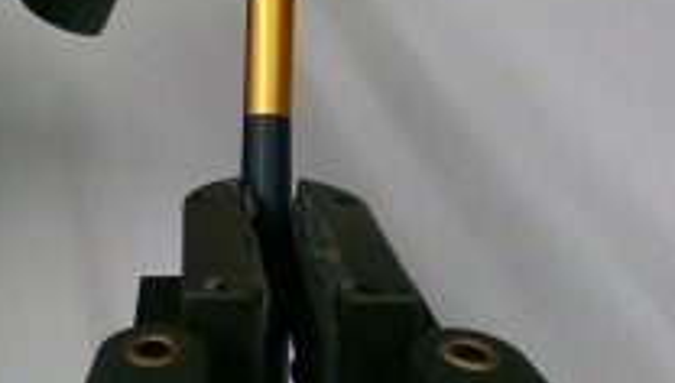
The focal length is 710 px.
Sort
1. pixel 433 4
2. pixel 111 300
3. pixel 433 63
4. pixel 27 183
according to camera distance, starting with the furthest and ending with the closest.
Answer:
pixel 433 4
pixel 433 63
pixel 27 183
pixel 111 300

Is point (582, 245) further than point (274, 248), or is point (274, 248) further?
point (582, 245)

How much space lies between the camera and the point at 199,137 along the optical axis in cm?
29.6

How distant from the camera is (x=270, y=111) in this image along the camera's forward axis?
9.0 cm

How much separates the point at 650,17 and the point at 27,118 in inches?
10.86

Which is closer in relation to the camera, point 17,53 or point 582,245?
point 582,245

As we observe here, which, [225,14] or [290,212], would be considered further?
[225,14]

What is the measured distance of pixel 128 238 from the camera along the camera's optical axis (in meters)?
0.265

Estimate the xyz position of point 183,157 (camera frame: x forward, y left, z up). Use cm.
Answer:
(29.0, 6.5, 1.4)

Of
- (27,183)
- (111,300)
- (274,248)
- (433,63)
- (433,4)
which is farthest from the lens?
(433,4)

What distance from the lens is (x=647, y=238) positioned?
26.0 cm

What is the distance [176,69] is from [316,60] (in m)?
0.064

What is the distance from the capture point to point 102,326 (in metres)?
0.242

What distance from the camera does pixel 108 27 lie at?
1.121ft

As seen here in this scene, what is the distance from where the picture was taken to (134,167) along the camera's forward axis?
288mm

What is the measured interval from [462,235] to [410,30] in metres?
0.112

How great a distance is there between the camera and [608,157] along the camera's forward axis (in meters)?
0.282

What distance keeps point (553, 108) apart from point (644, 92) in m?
0.035

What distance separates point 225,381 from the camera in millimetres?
72

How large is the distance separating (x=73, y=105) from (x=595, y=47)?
0.228m

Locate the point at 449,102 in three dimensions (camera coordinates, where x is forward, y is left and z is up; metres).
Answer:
(0.303, -0.044, 0.037)

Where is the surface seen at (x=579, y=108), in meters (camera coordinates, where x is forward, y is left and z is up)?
(0.298, -0.092, 0.032)

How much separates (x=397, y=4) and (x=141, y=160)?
0.143m
